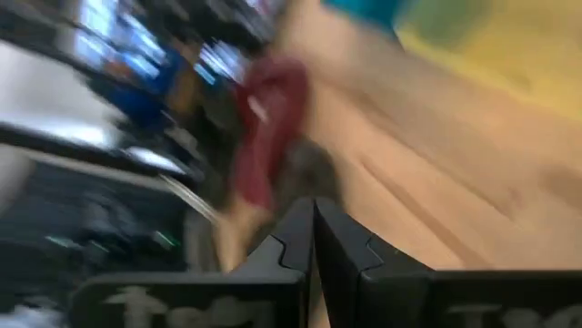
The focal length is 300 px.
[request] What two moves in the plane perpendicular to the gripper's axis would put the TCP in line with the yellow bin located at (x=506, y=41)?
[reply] Right 15.4 cm, then up 6.5 cm
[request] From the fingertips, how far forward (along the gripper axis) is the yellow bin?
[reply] Roughly 14.8 cm
